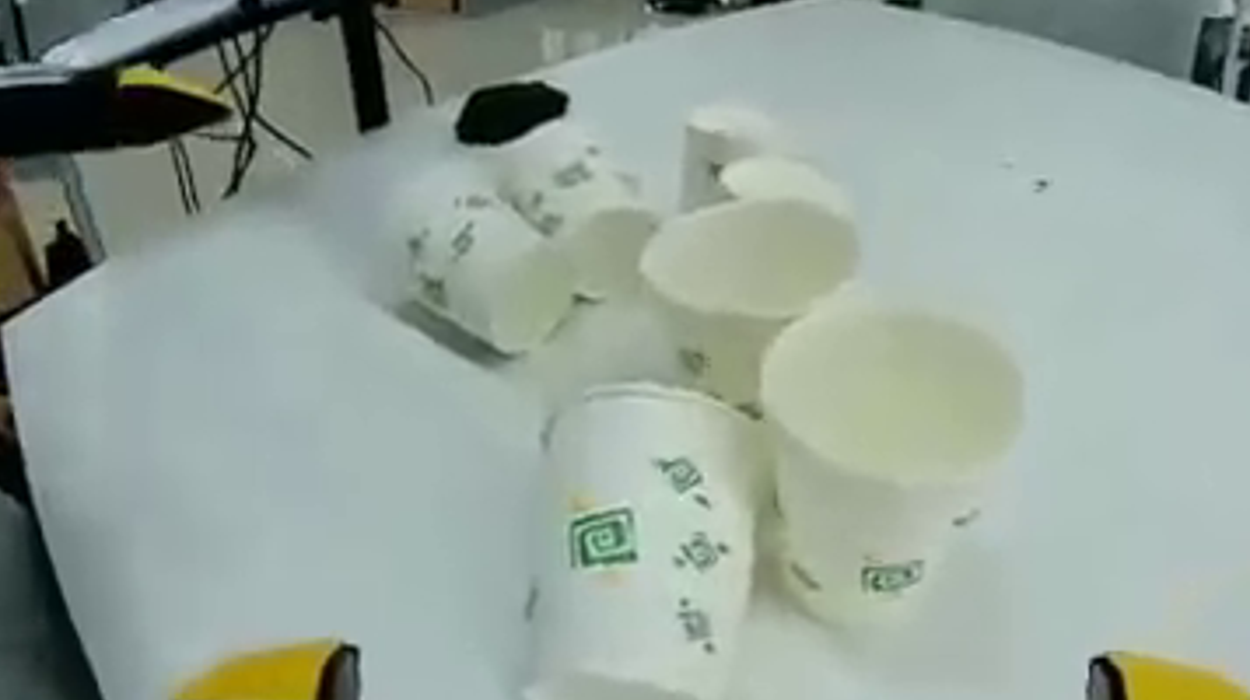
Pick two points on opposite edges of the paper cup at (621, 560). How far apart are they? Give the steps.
Actual size ~ 5.6 cm
Opposite edges: (539, 552), (752, 573)
Apparent size = sqrt((752 - 539)**2 + (573 - 552)**2) = 214 px
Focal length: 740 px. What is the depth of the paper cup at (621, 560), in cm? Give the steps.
Depth = focal length * actual size / apparent size = 740 * 5.6 / 214 = 19.4 cm
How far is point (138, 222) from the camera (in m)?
1.95
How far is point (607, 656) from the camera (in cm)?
15.5
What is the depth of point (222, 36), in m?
0.43
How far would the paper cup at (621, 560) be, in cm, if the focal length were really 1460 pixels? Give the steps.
Depth = focal length * actual size / apparent size = 1460 * 5.6 / 214 = 38.2 cm
